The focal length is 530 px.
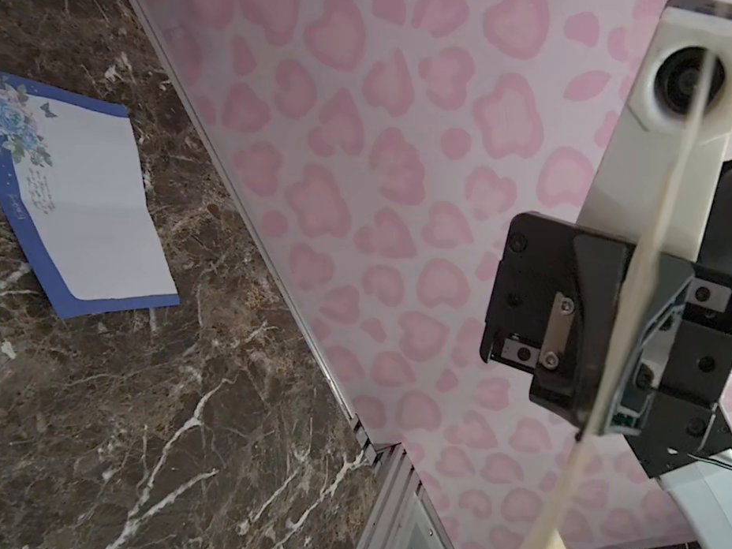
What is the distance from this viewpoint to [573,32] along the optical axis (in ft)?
1.842

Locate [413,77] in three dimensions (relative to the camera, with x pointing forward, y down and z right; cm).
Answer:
(63.7, -20.7, 6.1)

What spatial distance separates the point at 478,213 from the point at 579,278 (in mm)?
491

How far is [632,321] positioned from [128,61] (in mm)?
558

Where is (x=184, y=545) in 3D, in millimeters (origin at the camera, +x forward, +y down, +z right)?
(448, 206, -142)

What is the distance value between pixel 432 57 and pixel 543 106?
13.3 cm

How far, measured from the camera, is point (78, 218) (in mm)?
477

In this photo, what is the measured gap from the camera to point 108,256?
48.5cm

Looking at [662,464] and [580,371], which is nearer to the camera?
[580,371]

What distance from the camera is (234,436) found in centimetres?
53.1

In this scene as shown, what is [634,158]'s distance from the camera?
0.574ft

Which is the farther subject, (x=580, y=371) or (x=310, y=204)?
(x=310, y=204)

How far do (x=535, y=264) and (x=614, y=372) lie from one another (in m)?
0.064

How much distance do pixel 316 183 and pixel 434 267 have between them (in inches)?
6.94

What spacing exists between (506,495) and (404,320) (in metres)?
0.312

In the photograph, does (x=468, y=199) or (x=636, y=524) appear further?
(x=636, y=524)

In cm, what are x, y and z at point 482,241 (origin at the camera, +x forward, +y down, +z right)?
(67.0, -3.8, 15.0)

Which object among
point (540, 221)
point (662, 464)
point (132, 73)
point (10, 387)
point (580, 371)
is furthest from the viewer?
point (132, 73)

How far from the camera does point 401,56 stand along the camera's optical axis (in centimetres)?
63.4

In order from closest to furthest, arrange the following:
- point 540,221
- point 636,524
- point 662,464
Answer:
point 540,221 < point 662,464 < point 636,524

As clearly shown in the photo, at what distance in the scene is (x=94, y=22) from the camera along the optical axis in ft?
1.871

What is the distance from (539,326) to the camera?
0.209 metres

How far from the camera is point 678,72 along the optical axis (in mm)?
159
